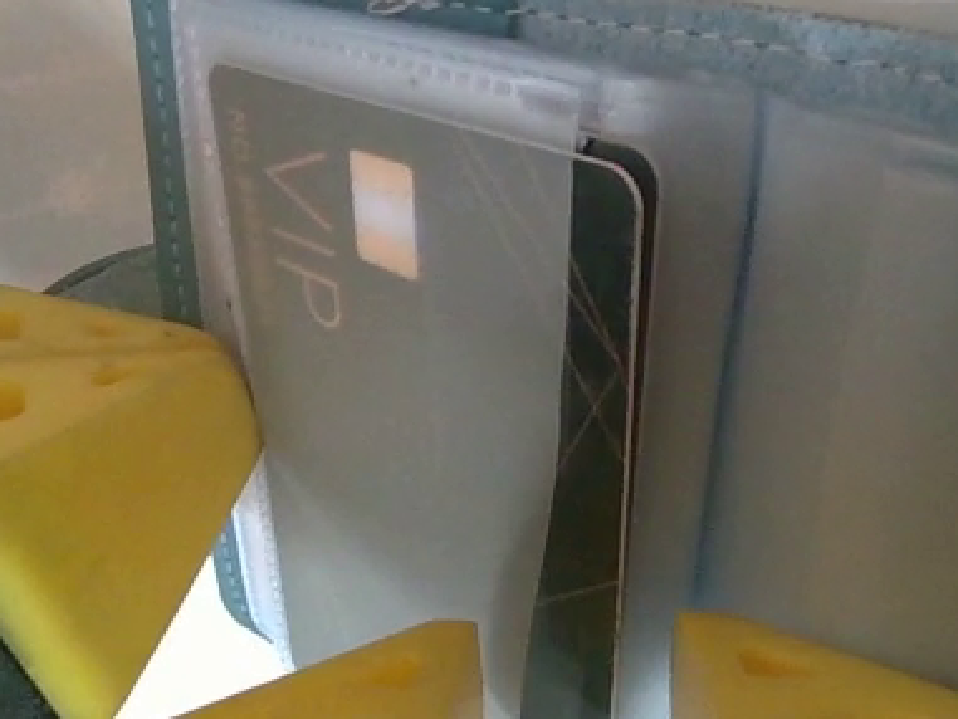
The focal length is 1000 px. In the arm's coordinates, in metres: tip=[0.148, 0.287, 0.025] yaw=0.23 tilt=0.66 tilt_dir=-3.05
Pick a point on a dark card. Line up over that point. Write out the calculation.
Dark card: pixel (612, 393)
Going straight down, the gripper lands at: (601, 642)
Offset right in the picture ≈ 0.001 m
Offset up in the picture ≈ 0.027 m
Picture right, in the arm's axes = (cos(yaw), sin(yaw)) = (cos(0.23), sin(0.23)) = (0.974, 0.228)
Picture up, in the arm's axes = (-sin(yaw), cos(yaw)) = (-0.228, 0.974)
Move = offset right × picture right + offset up × picture up = 0.001 × (0.974, 0.228) + 0.027 × (-0.228, 0.974) = (-0.005, 0.027) m
New position = tip + move = (0.148, 0.287) + (-0.005, 0.027) = (0.143, 0.314) m
Length of the move = √((-0.005)² + 0.027²) = 0.027 m
Lined up already (within 0.02 m)? 0.027 ≥ 0.02, so no
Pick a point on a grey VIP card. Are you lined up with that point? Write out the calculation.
Grey VIP card: pixel (378, 370)
Going straight down, the gripper lands at: (601, 642)
Offset right in the picture ≈ -0.028 m
Offset up in the picture ≈ 0.022 m
Picture right, in the arm's axes = (cos(yaw), sin(yaw)) = (cos(0.23), sin(0.23)) = (0.974, 0.228)
Picture up, in the arm's axes = (-sin(yaw), cos(yaw)) = (-0.228, 0.974)
Move = offset right × picture right + offset up × picture up = -0.028 × (0.974, 0.228) + 0.022 × (-0.228, 0.974) = (-0.032, 0.015) m
New position = tip + move = (0.148, 0.287) + (-0.032, 0.015) = (0.116, 0.302) m
Length of the move = √((-0.032)² + 0.015²) = 0.035 m
Lined up (within 0.02 m)? 0.035 ≥ 0.02, so no
